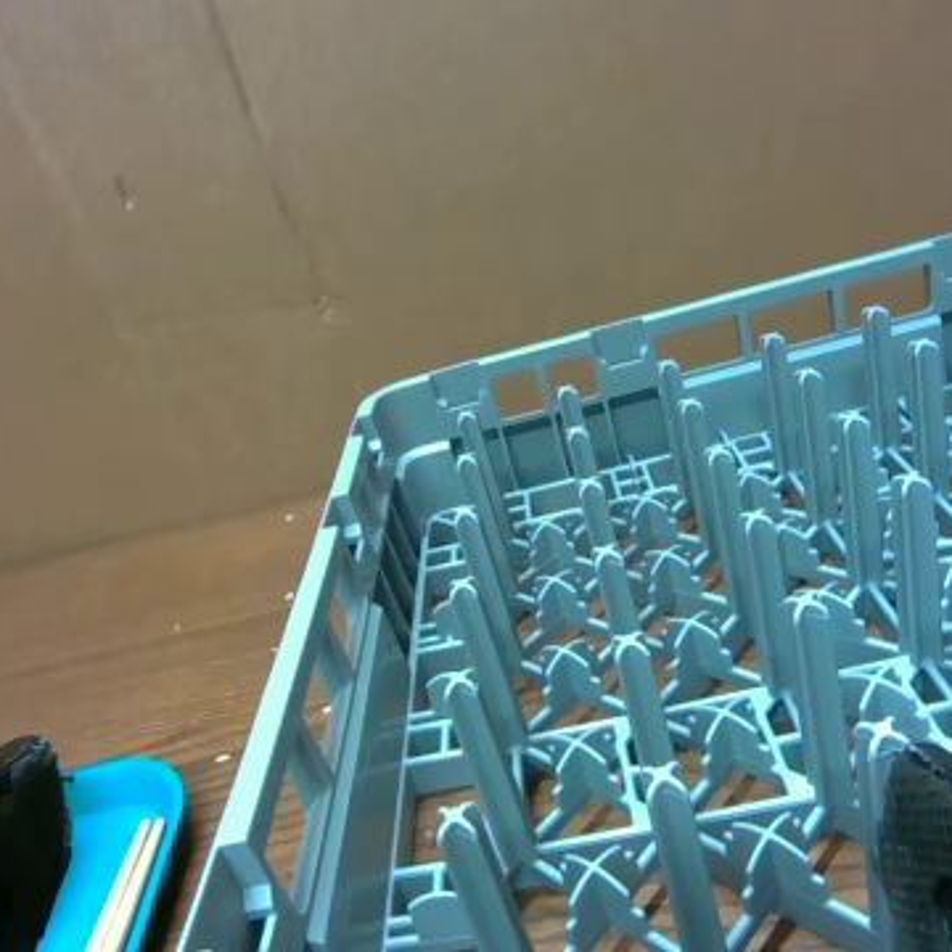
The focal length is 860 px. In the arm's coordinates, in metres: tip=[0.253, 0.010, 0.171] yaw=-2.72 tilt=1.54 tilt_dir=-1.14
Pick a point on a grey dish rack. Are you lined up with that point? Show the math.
Grey dish rack: at (921, 527)
Going straight down, the gripper lands: below the picture
Error right in the picture ≈ 0.137 m
Error up in the picture ≈ 0.211 m
Picture right, in the arm's axes = (cos(yaw), sin(yaw)) = (cos(-2.72), sin(-2.72)) = (-0.912, -0.409)
Picture up, in the arm's axes = (-sin(yaw), cos(yaw)) = (0.409, -0.912)
Move = error right * picture right + error up * picture up = 0.137 * (-0.912, -0.409) + 0.211 * (0.409, -0.912) = (-0.039, -0.248) m
New position = tip + move = (0.253, 0.010) + (-0.039, -0.248) = (0.214, -0.238) m
Distance to move = sqrt((-0.039)^2 + (-0.248)^2) = 0.251 m
Lined up (within 0.02 m)? 0.251 >= 0.02, so no
